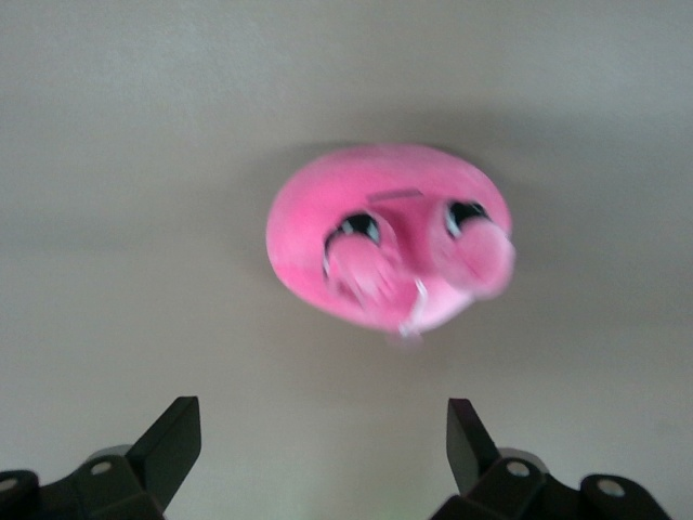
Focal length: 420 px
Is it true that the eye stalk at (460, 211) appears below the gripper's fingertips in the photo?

no

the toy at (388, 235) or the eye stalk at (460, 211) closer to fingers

the toy

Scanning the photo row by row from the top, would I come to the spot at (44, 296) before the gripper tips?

yes

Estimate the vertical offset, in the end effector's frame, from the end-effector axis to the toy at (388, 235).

up: 72 mm

